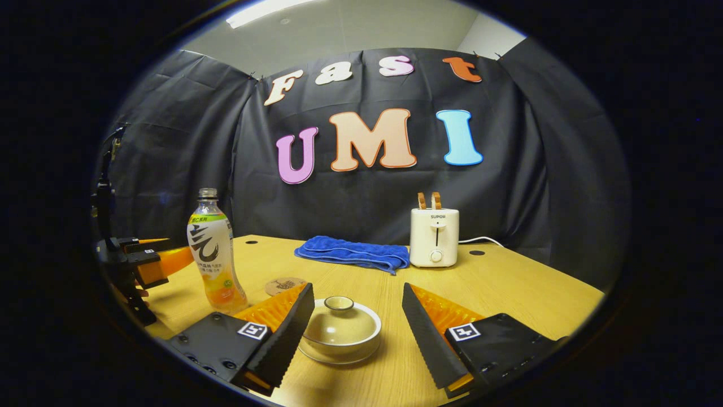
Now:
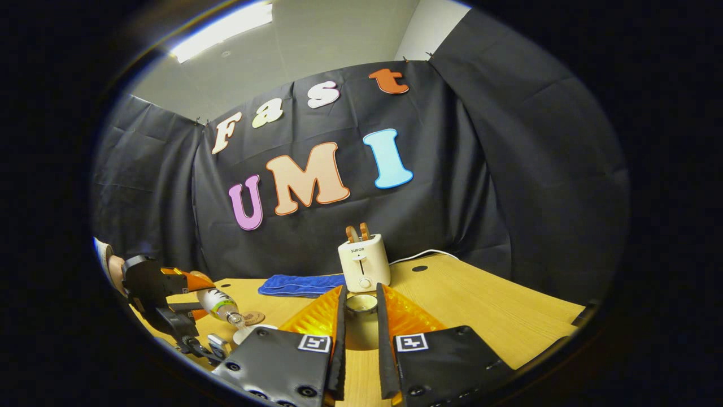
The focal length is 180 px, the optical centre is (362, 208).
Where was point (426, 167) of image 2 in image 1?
[496, 154]
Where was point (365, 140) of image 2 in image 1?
[438, 115]
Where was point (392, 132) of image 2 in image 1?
[466, 114]
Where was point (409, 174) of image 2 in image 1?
[479, 156]
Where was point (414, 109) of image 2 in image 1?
[487, 99]
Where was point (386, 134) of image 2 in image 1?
[459, 114]
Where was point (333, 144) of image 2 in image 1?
[406, 111]
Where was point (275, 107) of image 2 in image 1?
[344, 68]
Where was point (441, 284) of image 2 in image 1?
[509, 271]
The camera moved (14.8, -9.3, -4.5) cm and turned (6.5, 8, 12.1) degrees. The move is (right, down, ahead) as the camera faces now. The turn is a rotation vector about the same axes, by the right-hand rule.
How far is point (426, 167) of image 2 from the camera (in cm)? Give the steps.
Match in image 1: (496, 154)
Lens distortion: too large to triangulate
Depth by eye ≈ 73.7 cm
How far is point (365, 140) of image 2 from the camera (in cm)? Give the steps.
Match in image 1: (438, 115)
Lens distortion: too large to triangulate
Depth by eye ≈ 86.8 cm
